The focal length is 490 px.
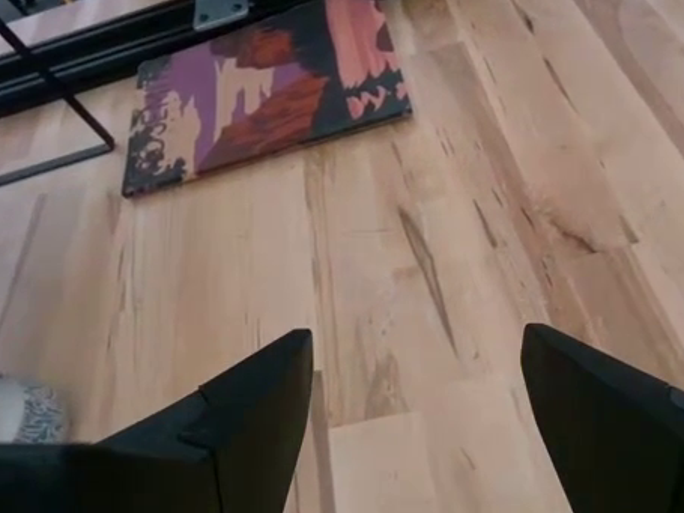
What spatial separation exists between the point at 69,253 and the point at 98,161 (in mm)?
89

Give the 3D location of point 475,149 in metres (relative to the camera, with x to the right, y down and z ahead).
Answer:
(0.085, -0.068, 0.304)

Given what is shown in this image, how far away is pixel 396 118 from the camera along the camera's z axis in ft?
1.09

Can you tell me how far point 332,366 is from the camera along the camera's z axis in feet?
0.83

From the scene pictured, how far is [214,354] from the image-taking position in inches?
10.97

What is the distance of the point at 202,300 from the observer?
30.2cm

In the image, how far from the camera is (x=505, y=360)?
0.754 feet

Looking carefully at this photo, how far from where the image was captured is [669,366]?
20.7 cm

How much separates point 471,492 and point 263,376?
16.5 cm

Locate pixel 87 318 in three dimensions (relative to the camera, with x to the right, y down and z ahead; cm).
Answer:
(-16.0, 3.9, 31.9)

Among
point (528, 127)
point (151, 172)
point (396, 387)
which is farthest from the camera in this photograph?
point (151, 172)

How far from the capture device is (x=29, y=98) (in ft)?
1.56

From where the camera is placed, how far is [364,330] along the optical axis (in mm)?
260

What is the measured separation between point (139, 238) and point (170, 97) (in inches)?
5.23

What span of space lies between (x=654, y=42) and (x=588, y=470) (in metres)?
0.34

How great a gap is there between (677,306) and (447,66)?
225mm

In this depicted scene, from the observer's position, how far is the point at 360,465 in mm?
224

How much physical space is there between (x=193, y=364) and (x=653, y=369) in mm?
235

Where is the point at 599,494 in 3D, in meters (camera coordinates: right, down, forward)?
(0.041, 0.038, 0.073)

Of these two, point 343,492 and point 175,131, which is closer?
point 343,492

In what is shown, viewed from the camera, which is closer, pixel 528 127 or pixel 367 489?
pixel 367 489

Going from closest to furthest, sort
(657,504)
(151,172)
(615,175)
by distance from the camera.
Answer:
(657,504)
(615,175)
(151,172)

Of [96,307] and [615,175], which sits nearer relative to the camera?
[615,175]
